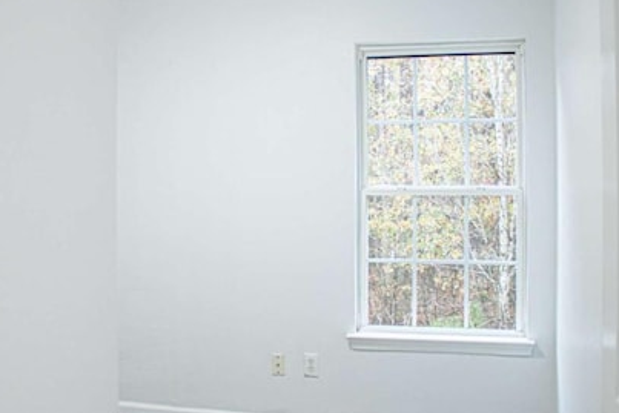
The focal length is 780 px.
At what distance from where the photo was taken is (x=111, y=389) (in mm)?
1428

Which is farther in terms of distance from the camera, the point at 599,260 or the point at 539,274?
the point at 539,274

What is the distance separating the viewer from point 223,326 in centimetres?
452

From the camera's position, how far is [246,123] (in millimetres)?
4468

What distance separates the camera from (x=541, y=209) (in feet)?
13.7

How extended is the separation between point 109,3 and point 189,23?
3.21m

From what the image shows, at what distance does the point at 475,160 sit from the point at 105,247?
10.6 ft

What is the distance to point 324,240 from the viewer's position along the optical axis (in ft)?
14.4

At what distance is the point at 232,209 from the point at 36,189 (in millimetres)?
3307

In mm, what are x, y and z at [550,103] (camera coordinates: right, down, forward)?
(1263, -542, 4156)

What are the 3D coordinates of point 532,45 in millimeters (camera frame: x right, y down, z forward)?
(1177, -856, 4183)

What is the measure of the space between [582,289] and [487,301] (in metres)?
1.54

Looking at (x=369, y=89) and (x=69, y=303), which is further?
(x=369, y=89)

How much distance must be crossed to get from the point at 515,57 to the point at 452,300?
137cm

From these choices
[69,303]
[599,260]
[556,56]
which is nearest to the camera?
[69,303]

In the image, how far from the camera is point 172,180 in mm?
4585

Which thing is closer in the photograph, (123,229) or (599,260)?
(599,260)

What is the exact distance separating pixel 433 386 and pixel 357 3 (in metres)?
2.14

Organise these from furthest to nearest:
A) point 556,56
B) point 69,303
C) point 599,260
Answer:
point 556,56, point 599,260, point 69,303

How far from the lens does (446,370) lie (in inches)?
169

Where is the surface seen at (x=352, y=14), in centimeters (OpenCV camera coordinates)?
(24, -107, 433)

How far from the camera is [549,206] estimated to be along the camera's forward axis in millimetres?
4170

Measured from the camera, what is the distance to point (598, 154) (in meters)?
2.43
